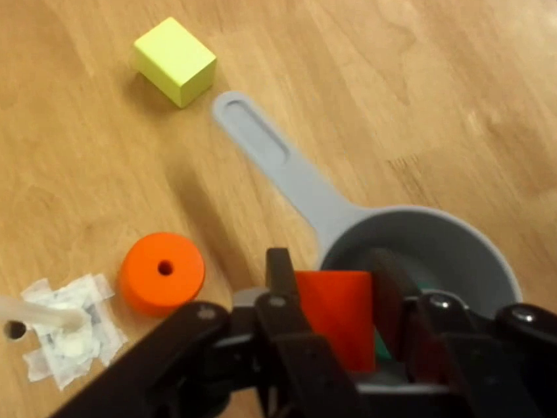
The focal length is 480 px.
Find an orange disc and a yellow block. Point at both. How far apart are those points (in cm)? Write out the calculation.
Orange disc: at (159, 284), depth ≈ 21.6 cm
Yellow block: at (174, 56), depth ≈ 25.0 cm
Difference across the image ≈ 11.3 cm
Depth difference = 25.0 - 21.6 = 3.4 cm
Total distance = √(difference across the image² + depth difference²) = √(11.3² + 3.4²) = 11.8 cm
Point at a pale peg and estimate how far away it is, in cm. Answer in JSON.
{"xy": [28, 312], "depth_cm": 16.3}
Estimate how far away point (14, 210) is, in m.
0.232
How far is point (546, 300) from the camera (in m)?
0.288
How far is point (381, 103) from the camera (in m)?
0.310
